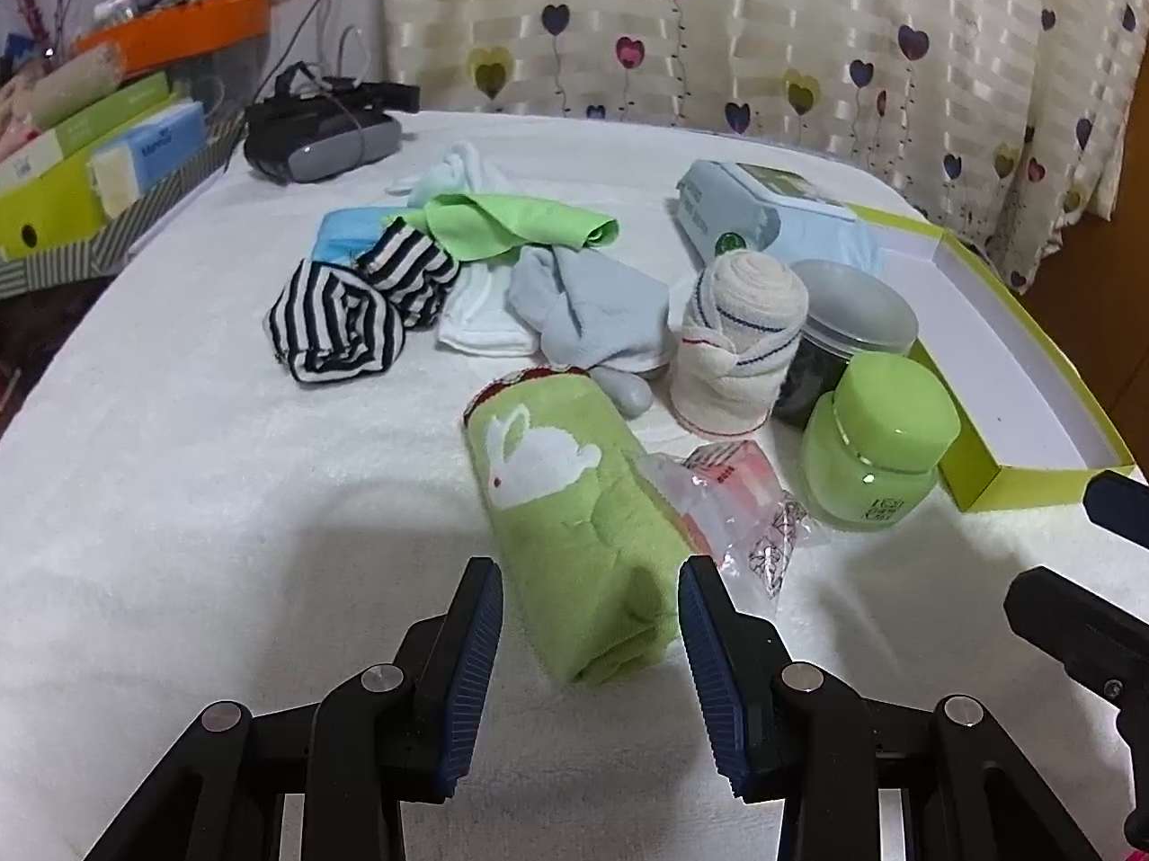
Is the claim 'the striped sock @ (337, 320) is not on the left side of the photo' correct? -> no
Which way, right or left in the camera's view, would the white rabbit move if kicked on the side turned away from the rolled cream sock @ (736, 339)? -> right
